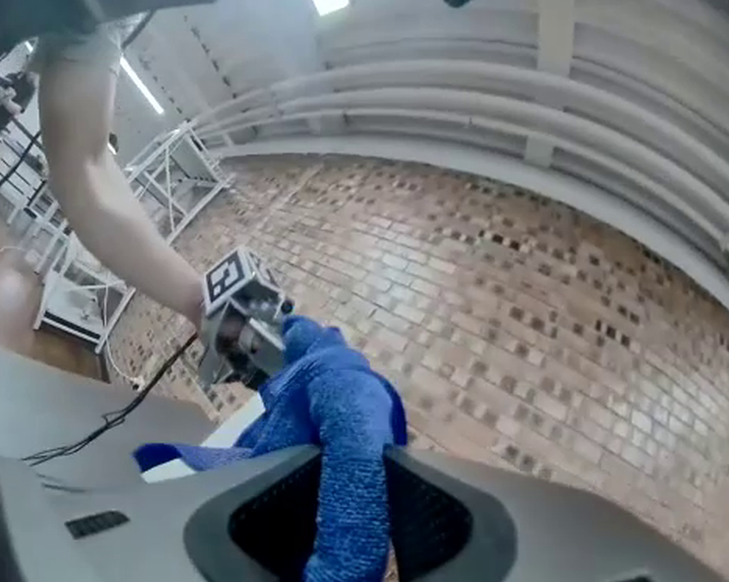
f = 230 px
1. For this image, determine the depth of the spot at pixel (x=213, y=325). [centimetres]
Its depth is about 21.0 centimetres.
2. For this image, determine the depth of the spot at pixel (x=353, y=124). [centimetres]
Its depth is about 188.8 centimetres.
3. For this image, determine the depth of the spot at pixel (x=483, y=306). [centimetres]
Its depth is about 79.7 centimetres.
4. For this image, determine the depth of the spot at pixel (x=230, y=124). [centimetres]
Its depth is about 229.8 centimetres.
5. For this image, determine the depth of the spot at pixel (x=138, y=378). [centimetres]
Its depth is about 99.9 centimetres.
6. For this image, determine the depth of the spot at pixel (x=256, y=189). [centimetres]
Its depth is about 172.6 centimetres.
